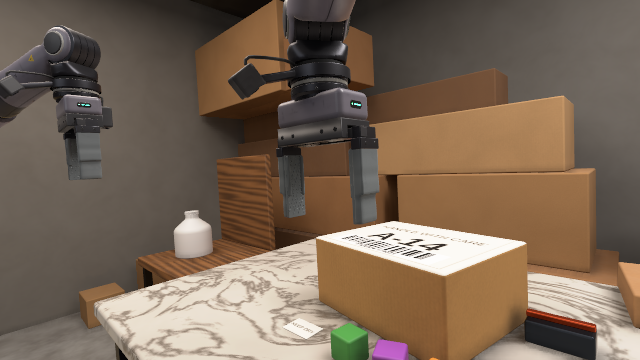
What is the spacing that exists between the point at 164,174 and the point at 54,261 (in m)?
1.127

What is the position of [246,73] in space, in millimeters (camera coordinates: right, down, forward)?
(-67, -96, 286)

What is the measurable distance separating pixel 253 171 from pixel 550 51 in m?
2.431

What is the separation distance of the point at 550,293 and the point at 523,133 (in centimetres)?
112.6

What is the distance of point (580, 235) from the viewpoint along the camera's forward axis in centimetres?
156.5

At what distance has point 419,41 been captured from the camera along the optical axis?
309.9 cm

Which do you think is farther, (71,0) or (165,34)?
(165,34)

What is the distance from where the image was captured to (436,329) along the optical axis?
60.8 cm

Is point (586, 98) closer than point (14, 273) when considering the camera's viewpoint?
Yes

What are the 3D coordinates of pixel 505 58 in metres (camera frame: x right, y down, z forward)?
(1.532, -1.003, 2.602)

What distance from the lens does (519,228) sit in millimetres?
1746

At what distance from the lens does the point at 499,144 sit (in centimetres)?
185.6

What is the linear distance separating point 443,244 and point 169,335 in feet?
2.404

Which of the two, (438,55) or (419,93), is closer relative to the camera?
(419,93)

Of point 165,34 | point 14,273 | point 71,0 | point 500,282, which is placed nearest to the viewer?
point 500,282

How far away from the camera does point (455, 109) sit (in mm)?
2132

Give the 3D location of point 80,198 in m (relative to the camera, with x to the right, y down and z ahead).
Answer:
(-2.064, 0.159, 2.715)

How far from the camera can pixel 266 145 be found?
336.9 cm

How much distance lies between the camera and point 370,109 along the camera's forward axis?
2.603 metres

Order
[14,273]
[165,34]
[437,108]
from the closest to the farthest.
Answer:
1. [437,108]
2. [14,273]
3. [165,34]

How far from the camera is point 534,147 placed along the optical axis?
173.8 cm

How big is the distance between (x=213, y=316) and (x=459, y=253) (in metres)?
0.682

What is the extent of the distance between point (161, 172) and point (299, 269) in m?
2.494
